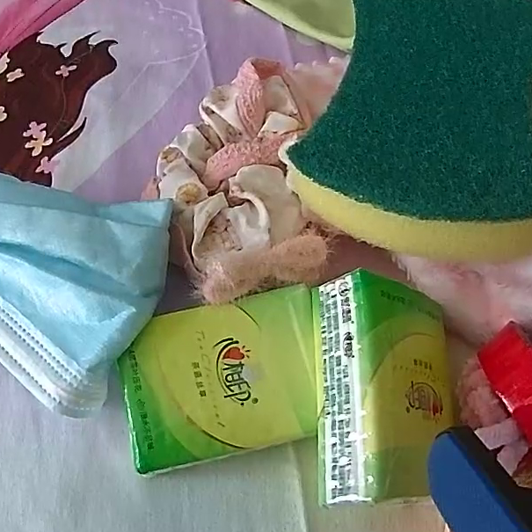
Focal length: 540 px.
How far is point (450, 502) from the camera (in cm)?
9.5
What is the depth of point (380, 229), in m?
0.140
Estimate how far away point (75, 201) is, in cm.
17.6
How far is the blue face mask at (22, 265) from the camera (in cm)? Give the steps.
Real size ≈ 6.2 cm
Endpoints: (2, 366), (38, 185)
Apparent size = √((38 − 2)² + (366 − 185)²) = 185 px
Distance from the camera = focal length × real size / apparent size = 540 × 6.2 / 185 = 18.1 cm
